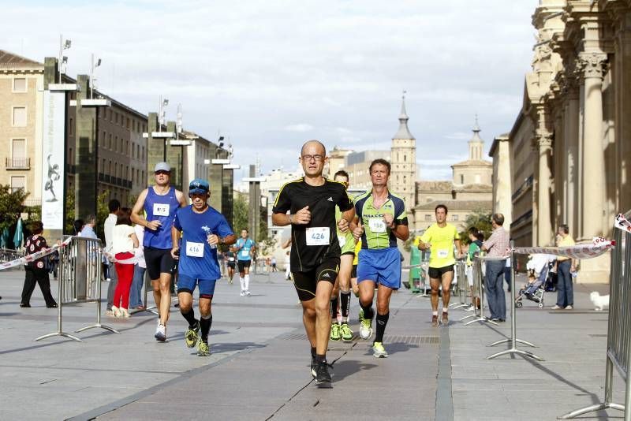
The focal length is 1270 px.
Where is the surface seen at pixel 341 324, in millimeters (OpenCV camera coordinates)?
(342, 1477, 16469)

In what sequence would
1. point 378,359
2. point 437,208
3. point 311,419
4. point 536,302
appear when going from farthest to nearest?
1. point 536,302
2. point 437,208
3. point 378,359
4. point 311,419

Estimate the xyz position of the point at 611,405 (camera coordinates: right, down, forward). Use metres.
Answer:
(1.97, 1.30, 8.44)

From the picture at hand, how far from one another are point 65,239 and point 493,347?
5.39m

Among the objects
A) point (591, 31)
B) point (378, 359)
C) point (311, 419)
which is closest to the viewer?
point (311, 419)

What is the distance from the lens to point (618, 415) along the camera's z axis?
8828mm

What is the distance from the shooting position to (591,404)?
9.45m

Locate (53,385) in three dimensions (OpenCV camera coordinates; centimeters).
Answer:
(-207, 138, 1002)

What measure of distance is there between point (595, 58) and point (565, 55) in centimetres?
961

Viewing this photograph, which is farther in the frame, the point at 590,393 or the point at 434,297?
the point at 434,297

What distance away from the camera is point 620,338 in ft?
26.4

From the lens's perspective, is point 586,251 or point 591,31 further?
point 591,31

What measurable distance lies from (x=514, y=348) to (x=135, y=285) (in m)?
9.94

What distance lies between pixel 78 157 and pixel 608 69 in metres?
20.7

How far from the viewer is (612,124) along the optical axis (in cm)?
5078

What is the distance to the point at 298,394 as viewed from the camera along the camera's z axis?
31.9 feet

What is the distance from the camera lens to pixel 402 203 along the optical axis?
13.9 meters

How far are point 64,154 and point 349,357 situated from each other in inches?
1200

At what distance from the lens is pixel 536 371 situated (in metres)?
12.1

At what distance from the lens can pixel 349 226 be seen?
1163cm

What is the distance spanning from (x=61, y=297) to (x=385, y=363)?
181 inches

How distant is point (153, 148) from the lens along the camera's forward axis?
68.8 m

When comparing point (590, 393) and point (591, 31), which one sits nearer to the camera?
point (590, 393)
